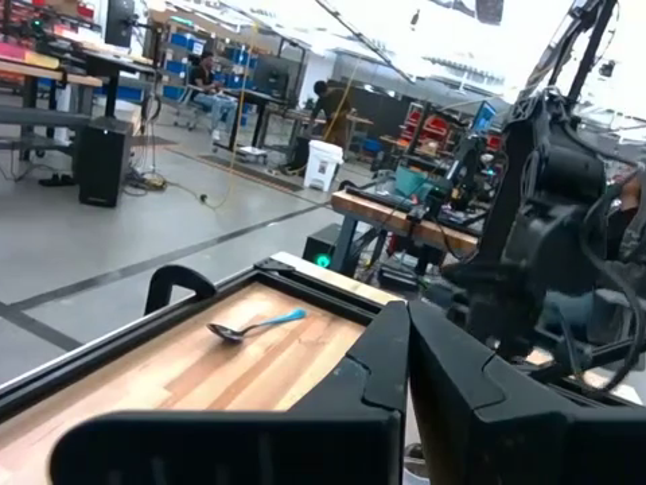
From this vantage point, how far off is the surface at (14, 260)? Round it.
246 centimeters
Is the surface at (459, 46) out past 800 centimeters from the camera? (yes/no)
no
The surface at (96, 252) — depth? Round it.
278 centimeters
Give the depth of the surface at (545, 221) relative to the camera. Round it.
38 centimeters
